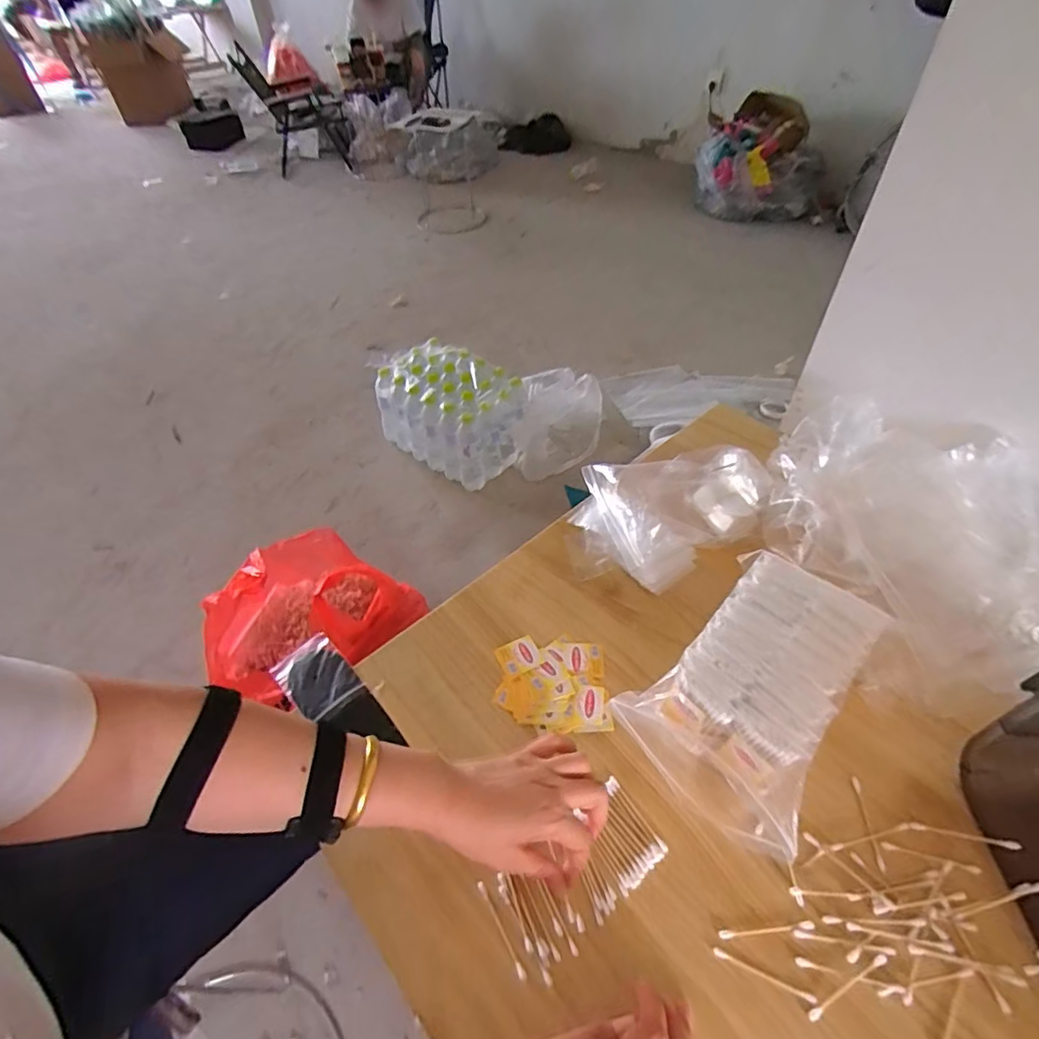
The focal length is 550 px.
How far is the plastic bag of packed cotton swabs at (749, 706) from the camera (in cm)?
52.3
